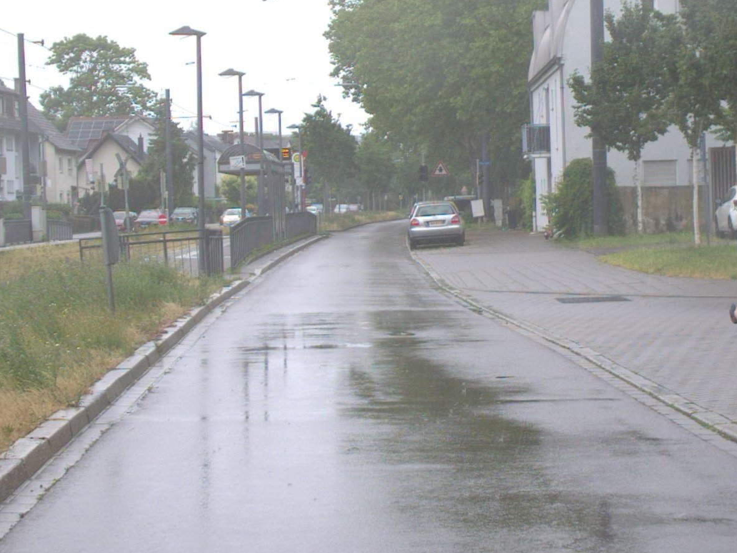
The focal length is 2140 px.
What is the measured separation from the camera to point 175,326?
23071 mm

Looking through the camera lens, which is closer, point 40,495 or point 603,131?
point 40,495

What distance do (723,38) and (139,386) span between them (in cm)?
2544

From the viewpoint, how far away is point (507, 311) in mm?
28723

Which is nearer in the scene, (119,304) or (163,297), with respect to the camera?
(119,304)

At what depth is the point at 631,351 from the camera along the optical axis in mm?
20207

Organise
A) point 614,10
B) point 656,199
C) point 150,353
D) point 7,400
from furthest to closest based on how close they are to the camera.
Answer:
point 614,10
point 656,199
point 150,353
point 7,400

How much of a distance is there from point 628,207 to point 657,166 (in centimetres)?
354

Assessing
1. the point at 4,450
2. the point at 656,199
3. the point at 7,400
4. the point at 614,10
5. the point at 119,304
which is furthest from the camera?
the point at 614,10

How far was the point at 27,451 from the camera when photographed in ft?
40.0

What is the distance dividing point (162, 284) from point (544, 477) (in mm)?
15221

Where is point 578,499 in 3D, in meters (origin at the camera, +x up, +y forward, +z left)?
(-1.12, 10.82, -1.06)

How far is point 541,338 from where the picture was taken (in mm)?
22789

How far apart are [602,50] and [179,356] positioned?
47279mm

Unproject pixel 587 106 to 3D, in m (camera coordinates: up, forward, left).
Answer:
(5.26, 66.61, -6.81)

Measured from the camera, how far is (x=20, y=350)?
16.1 metres

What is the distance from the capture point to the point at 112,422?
48.7ft

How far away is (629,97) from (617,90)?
1.60 feet

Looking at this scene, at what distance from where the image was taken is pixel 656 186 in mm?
59186

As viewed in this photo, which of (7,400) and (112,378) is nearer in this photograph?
(7,400)

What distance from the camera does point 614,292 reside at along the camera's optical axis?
106 feet

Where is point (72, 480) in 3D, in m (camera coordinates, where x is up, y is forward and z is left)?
(-1.12, 11.83, 1.64)

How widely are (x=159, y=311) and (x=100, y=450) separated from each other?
9733 millimetres
